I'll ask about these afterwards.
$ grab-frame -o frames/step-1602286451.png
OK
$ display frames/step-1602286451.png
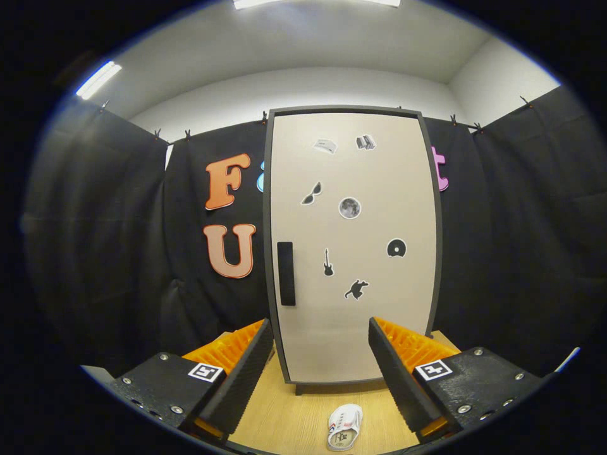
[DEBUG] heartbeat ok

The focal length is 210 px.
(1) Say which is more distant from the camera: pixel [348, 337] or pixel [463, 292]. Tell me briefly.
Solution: Pixel [463, 292] is farther.
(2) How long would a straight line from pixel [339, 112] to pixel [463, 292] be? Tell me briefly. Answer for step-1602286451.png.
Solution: Estimated: 116.1 cm.
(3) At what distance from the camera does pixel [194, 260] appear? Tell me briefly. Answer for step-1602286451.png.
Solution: I'd estimate 102.9 cm.
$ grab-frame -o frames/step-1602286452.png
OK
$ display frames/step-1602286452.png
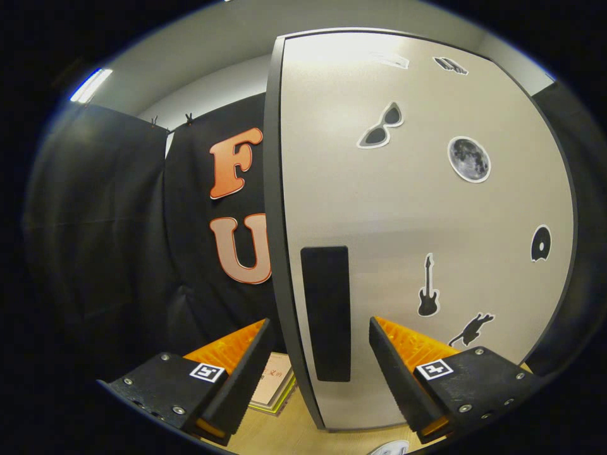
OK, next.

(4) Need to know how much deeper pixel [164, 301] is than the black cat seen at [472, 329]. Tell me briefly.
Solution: I'd say 62.1 cm.
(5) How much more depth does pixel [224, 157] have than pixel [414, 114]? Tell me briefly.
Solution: 68.8 cm farther.
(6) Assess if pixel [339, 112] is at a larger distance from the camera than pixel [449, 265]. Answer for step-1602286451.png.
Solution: no
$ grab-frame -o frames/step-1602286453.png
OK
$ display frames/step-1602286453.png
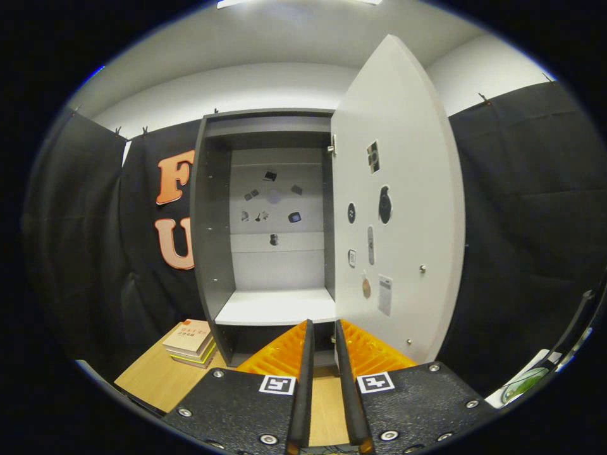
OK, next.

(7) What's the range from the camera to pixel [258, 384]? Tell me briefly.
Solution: Maybe 6.1 cm.
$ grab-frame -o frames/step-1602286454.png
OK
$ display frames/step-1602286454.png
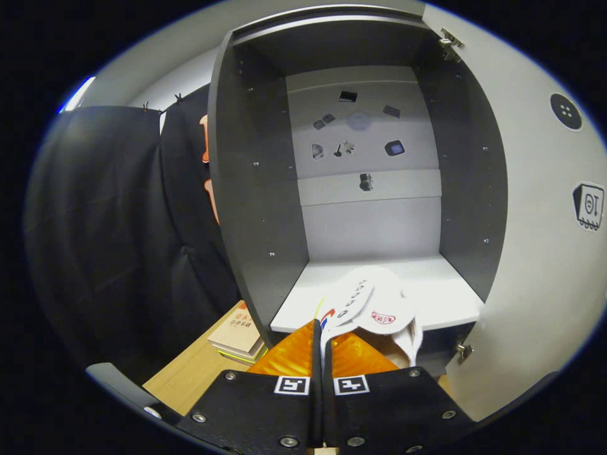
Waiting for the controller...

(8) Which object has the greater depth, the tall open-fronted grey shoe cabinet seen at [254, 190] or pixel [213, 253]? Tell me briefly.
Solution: Farther: pixel [213, 253]
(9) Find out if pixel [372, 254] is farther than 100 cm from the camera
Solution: no
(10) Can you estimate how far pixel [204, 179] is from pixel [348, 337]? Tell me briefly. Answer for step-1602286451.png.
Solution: Just about 111.0 cm.
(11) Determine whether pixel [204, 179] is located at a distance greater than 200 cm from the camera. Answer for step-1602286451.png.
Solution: no
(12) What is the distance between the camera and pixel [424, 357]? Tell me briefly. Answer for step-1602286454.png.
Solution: Estimated at 28.1 cm.
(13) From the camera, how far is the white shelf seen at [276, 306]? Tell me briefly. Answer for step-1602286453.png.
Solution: It's 54.5 cm away.
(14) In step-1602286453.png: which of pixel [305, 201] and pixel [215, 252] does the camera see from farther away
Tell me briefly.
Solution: Pixel [305, 201] is more distant.
